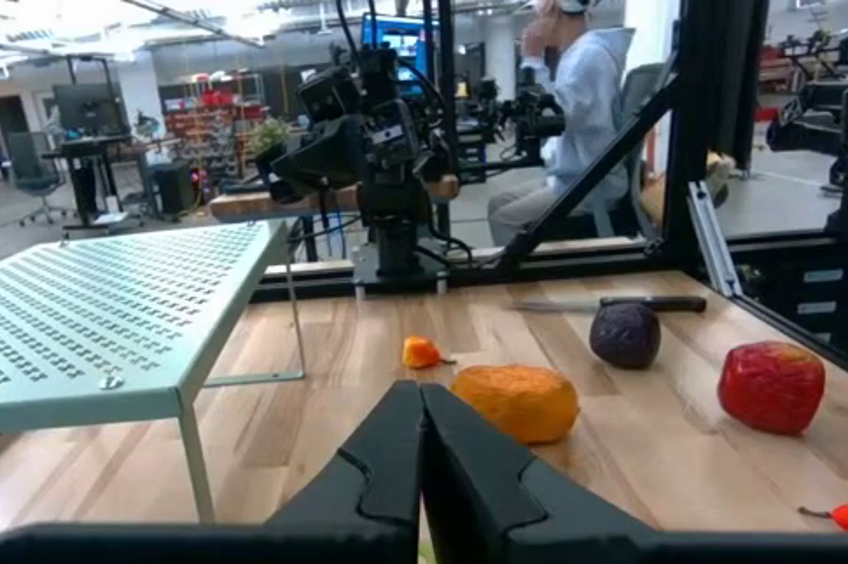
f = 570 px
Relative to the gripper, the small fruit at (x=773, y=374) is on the right.
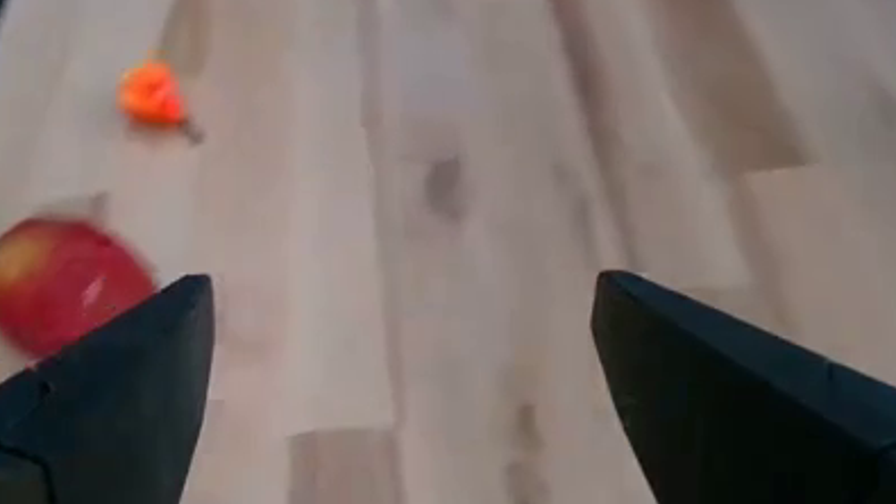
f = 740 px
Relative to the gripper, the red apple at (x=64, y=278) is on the left.
